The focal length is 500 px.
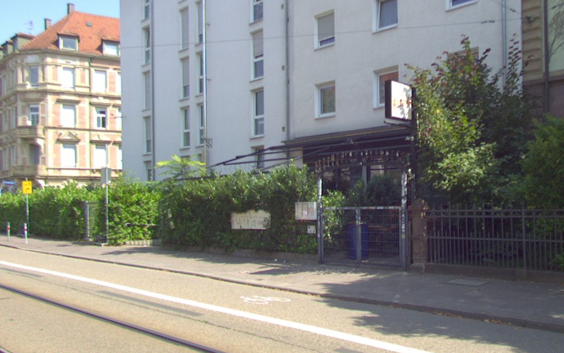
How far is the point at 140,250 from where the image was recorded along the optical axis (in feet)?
70.3

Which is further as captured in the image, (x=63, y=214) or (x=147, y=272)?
(x=63, y=214)

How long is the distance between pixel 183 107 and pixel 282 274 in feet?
61.3

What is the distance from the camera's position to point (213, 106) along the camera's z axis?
88.7ft

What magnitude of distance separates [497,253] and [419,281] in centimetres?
206

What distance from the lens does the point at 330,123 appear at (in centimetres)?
2075

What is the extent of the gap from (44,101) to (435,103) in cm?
4641

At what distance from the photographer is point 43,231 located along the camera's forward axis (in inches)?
1064

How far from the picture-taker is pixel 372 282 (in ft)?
34.2

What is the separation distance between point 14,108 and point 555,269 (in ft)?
171

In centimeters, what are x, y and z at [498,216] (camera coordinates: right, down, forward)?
(484, 86, 1077)

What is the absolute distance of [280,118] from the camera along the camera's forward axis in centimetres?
2310

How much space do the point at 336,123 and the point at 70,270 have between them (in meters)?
11.0

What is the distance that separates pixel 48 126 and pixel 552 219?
48.6 m

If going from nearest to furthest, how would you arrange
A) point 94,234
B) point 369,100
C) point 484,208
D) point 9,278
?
point 484,208 → point 9,278 → point 369,100 → point 94,234

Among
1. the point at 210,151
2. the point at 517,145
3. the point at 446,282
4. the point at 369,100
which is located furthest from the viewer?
the point at 210,151

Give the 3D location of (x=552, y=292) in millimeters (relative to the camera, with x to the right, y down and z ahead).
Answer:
(4667, 1941, 8119)

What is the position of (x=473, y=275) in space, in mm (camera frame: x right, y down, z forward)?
(3916, 1969, 9818)

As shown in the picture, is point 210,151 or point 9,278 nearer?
point 9,278

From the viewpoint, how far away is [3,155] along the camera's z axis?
177ft

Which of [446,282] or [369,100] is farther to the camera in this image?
[369,100]

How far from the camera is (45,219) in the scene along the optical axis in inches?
1071

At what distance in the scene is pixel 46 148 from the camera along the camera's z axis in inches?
1943
